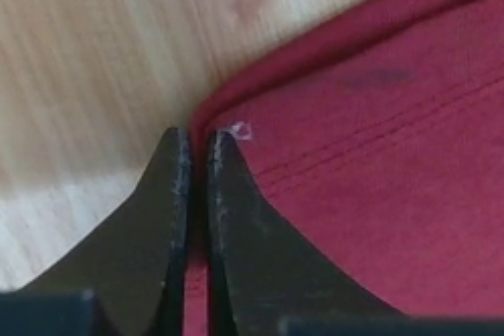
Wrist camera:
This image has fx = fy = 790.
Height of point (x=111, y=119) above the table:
0.0 cm
